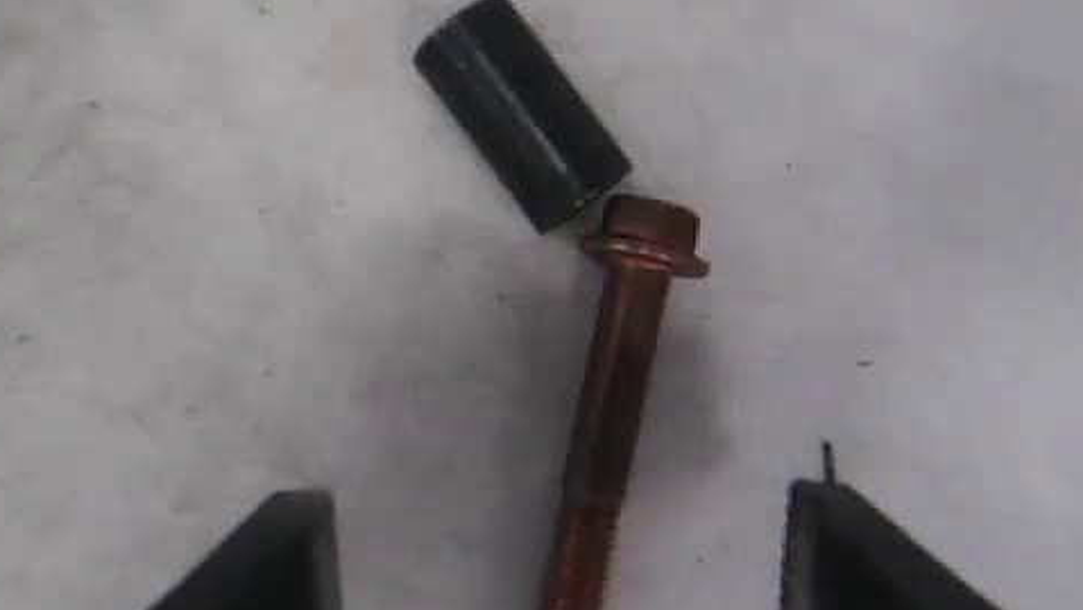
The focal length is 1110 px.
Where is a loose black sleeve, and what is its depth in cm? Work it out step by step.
Position in the image: (524, 112)
Edges: (450, 16), (590, 205)
Size in pixels = √((590 - 450)² + (205 - 16)²) = 235 px
True size ≈ 3.4 cm
Distance = focal length · true size / size in pixels = 1110 · 3.4 / 235 = 16.1 cm
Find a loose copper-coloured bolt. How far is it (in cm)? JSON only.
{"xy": [606, 447], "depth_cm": 16.3}
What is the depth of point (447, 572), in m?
0.165
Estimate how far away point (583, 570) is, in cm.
16.1
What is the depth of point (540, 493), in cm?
16.9
